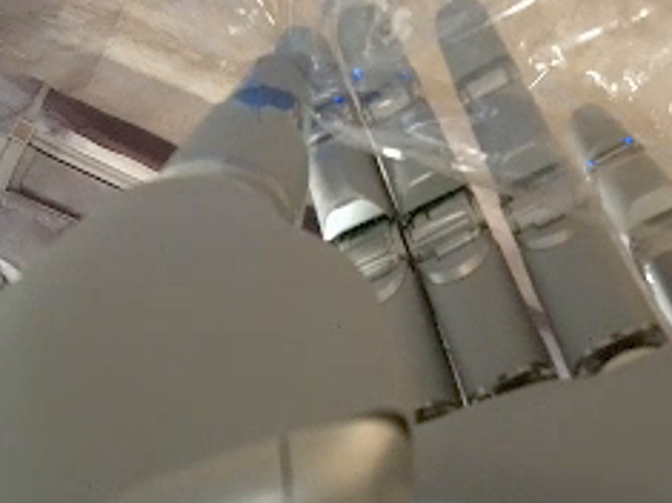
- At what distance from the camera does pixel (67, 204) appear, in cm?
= 78.7
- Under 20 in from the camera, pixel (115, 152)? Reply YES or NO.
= NO
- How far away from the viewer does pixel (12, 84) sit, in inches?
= 32.7
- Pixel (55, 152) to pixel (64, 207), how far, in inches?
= 2.4
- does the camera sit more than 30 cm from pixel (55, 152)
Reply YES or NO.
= YES
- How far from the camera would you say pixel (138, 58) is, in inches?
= 30.5
